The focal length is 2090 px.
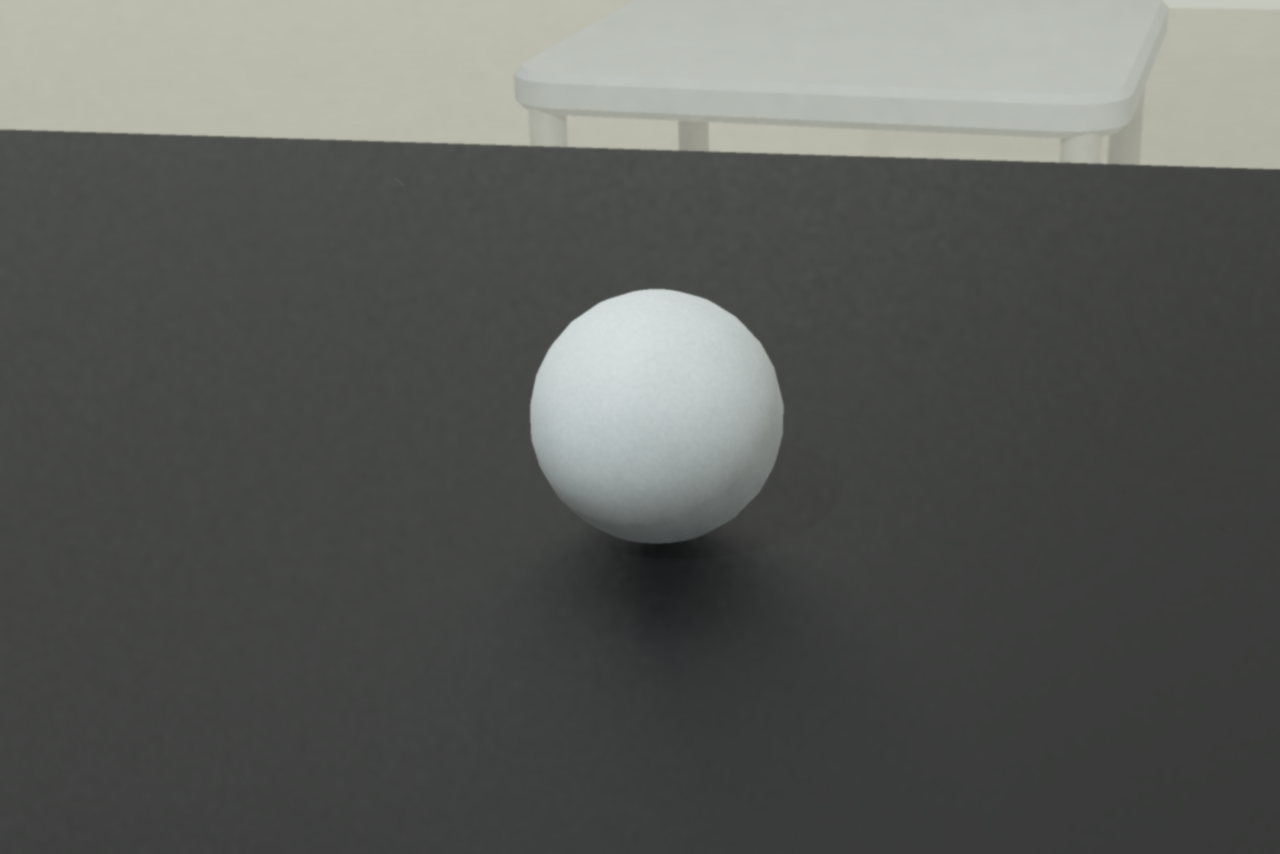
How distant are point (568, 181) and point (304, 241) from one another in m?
0.087

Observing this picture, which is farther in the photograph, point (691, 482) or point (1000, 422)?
point (1000, 422)

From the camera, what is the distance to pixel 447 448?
0.401 meters

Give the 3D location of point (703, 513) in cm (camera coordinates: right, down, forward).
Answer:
(1.0, 1.4, 34.2)

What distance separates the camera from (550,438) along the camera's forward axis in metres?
0.342

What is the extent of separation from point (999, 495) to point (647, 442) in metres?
0.076

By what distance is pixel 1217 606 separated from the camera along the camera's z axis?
12.99 inches

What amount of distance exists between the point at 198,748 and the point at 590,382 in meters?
0.086

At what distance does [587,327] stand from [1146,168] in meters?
0.295

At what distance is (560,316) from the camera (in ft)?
1.562

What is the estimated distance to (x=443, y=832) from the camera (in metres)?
0.273

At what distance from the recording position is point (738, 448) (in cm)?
33.8

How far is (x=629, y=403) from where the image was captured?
333mm

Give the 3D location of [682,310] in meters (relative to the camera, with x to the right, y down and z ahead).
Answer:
(0.007, -0.019, 0.342)

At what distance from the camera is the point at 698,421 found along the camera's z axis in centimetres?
33.3

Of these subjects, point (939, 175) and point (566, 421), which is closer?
point (566, 421)

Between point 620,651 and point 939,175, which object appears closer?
point 620,651

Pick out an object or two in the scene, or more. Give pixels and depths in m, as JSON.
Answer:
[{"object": "ball", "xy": [656, 416], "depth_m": 0.332}]
